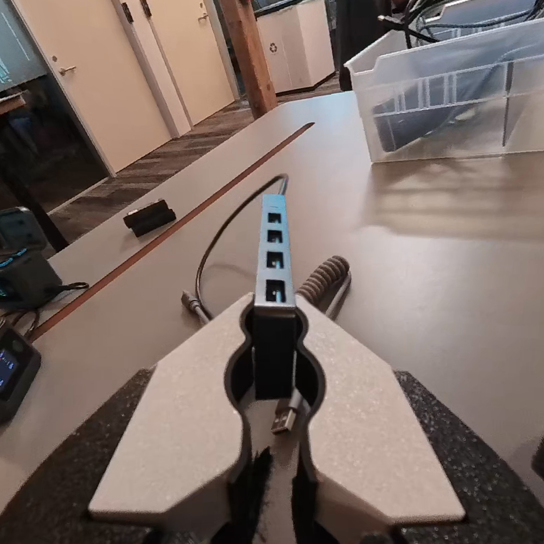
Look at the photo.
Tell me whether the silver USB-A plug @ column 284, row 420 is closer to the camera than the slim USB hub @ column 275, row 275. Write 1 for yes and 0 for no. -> 0
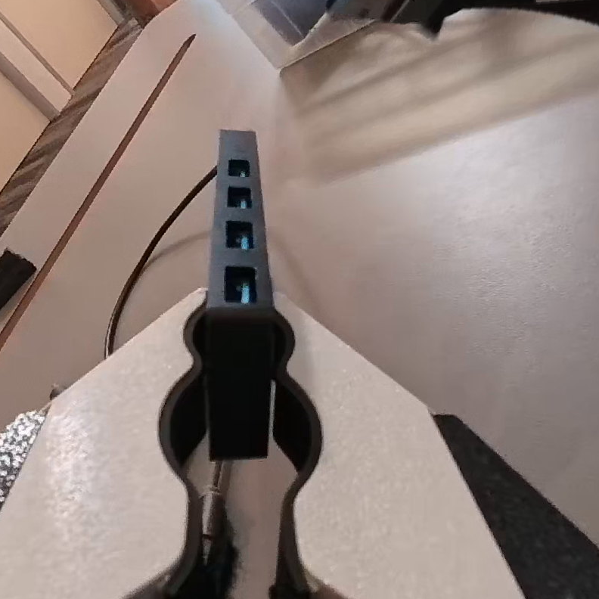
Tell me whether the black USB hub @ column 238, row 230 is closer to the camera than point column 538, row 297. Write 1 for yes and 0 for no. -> 1
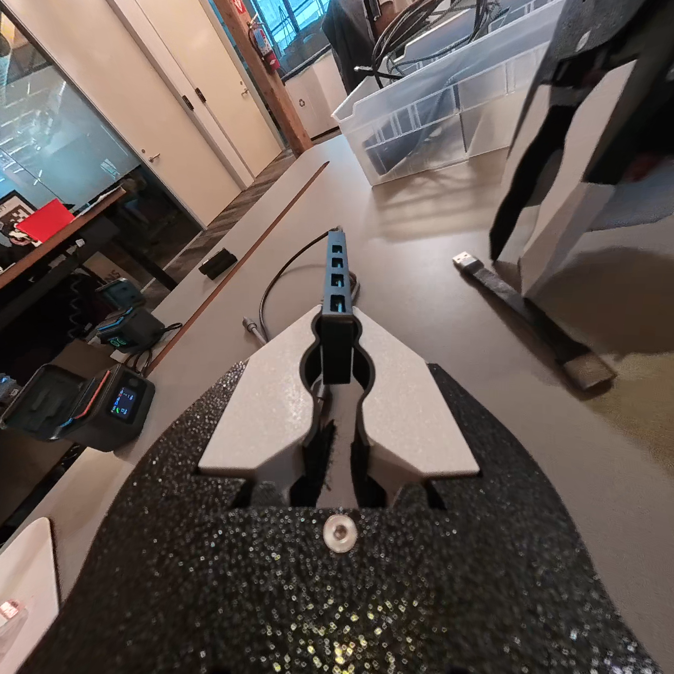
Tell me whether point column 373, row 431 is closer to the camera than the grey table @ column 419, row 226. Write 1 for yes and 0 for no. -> 1
